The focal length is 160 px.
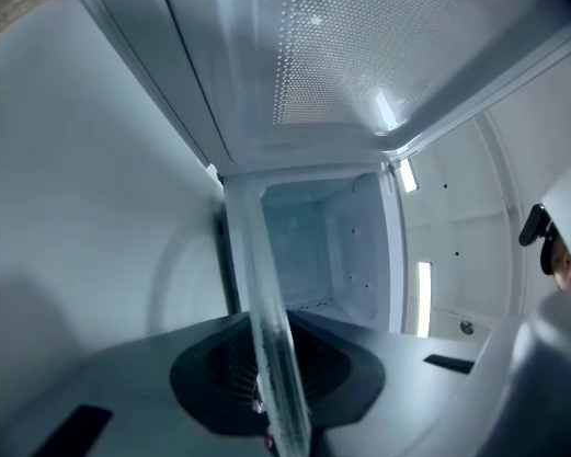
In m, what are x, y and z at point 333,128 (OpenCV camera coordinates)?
(0.042, -0.085, 0.127)

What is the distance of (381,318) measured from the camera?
0.226 m

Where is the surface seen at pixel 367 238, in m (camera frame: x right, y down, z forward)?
(0.139, 0.017, 0.267)

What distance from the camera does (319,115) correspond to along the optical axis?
4.27 inches

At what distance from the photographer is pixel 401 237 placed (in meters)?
0.218

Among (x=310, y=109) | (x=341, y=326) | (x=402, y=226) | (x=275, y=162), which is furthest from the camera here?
(x=402, y=226)

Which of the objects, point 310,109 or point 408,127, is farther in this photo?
point 408,127

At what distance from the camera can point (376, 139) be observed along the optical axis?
0.149 meters

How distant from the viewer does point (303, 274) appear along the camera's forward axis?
46.1 centimetres

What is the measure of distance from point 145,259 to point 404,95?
0.212 meters

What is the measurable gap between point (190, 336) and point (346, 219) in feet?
1.091

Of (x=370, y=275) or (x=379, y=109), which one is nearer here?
(x=379, y=109)

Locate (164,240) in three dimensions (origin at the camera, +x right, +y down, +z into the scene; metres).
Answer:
(-0.087, 0.009, 0.102)

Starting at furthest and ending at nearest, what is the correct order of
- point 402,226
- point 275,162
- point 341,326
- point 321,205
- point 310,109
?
point 321,205, point 402,226, point 275,162, point 310,109, point 341,326

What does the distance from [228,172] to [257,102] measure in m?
0.096

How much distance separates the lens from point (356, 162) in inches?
7.60

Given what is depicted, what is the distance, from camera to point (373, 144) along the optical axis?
0.511 feet

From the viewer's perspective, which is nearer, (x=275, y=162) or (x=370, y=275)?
(x=275, y=162)

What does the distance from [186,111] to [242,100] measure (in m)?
0.034

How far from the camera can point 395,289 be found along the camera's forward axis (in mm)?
216

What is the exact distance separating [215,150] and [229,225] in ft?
0.287

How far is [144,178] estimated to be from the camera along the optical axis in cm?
8.8

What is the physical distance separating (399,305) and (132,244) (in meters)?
0.320
